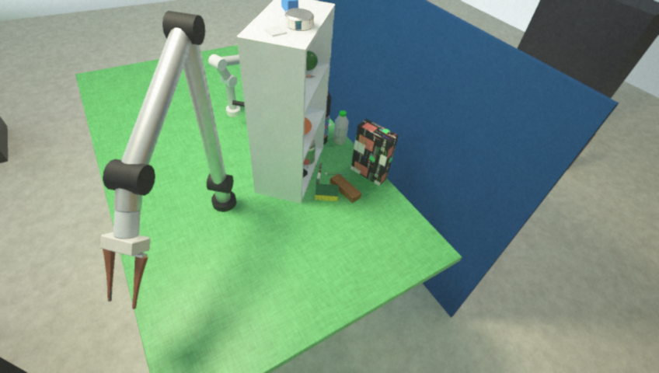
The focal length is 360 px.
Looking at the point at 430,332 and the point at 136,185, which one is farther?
the point at 430,332

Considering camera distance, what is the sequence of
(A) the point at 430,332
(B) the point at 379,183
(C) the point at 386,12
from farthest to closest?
(A) the point at 430,332 → (C) the point at 386,12 → (B) the point at 379,183

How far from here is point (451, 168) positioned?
1.656 m

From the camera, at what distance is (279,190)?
4.527 ft

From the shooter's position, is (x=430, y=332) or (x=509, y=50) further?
(x=430, y=332)

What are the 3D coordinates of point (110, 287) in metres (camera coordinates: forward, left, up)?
(0.813, 0.500, -0.230)

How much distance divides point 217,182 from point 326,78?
564 mm

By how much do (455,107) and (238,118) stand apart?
1.009m

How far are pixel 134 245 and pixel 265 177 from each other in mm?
629

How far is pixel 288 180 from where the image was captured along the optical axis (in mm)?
1326

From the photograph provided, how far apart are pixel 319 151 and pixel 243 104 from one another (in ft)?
1.314

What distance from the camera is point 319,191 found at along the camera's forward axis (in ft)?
4.621

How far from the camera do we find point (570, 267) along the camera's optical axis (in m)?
2.371

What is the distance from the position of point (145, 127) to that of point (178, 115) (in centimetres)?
102.9

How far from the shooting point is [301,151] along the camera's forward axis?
120.7cm

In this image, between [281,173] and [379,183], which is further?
[379,183]

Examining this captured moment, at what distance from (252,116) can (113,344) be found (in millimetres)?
1514

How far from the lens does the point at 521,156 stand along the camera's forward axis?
1.327m

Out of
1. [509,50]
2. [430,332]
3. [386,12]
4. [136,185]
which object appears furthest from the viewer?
[430,332]

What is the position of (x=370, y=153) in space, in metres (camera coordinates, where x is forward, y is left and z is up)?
(1.431, -0.164, 0.133)

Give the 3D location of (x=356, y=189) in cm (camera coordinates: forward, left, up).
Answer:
(143.5, -10.8, -1.4)

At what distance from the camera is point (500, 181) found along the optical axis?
1.444 meters

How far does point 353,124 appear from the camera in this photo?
2.275 metres
